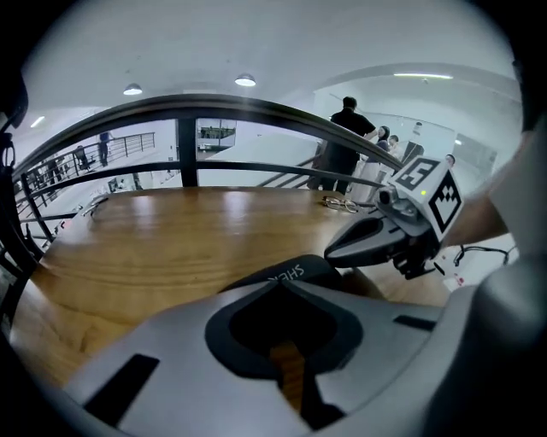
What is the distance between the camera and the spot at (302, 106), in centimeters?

Around 262.7 centimetres

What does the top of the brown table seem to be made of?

Varnished wood

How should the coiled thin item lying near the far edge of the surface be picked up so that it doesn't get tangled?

Grip the whole coil gently together and lift it slowly.

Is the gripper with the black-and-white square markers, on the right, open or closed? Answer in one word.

Closed

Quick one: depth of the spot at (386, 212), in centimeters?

Around 14.5 centimetres

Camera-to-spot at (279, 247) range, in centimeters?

Around 21.7 centimetres

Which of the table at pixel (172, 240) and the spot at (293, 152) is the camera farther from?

The spot at (293, 152)

